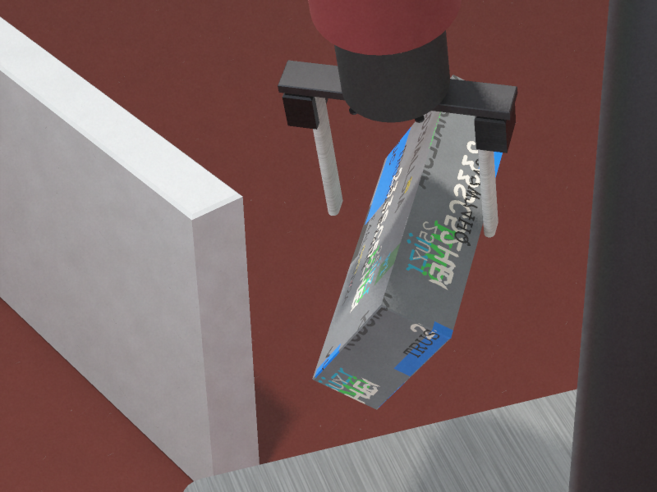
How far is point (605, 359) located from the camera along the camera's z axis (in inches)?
18.05

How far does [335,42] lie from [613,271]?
37.9 cm

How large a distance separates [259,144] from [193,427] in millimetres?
784

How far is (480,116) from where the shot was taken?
84.8cm

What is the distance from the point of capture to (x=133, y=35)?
3.02m

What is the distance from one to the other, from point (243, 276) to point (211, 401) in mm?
167

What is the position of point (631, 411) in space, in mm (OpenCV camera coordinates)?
(82, 45, 459)

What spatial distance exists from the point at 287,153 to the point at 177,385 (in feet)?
2.46

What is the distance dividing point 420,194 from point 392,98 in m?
0.10

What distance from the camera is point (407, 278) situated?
884mm

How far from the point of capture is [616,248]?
1.433ft

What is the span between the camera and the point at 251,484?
1.12 metres

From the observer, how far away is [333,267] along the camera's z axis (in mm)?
2464

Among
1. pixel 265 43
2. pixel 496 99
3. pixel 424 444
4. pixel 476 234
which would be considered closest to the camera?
pixel 496 99

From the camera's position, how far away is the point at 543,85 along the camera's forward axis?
112.45 inches

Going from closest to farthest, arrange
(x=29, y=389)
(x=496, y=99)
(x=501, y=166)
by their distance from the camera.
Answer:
(x=496, y=99)
(x=29, y=389)
(x=501, y=166)

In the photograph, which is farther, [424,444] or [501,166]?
[501,166]

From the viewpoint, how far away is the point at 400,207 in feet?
3.07

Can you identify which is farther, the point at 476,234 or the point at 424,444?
the point at 424,444

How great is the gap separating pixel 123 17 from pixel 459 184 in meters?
2.22

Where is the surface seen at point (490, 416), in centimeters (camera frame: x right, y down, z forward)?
(11.2, 11.8, 116.7)

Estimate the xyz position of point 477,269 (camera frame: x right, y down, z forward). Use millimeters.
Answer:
(216, 34, 2454)
